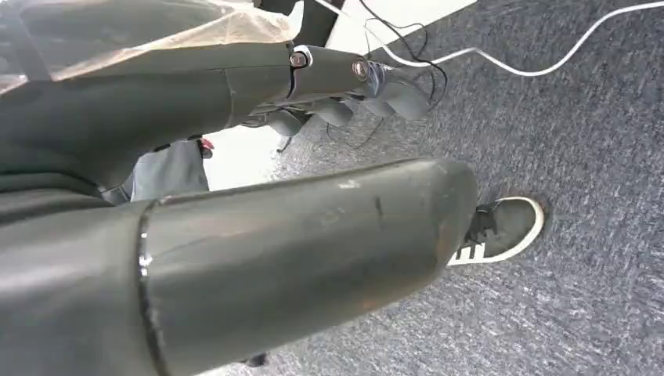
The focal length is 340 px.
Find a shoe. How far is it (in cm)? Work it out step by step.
Location: (508, 219)
Edges: (489, 204), (499, 260)
Apparent size = sqrt((499 - 489)^2 + (260 - 204)^2) = 57 px
True size: about 9.4 cm
Depth = focal length * true size / apparent size = 340 * 9.4 / 57 = 56.1 cm
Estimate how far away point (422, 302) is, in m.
0.652
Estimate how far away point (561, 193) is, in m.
0.522
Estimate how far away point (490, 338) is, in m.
0.540
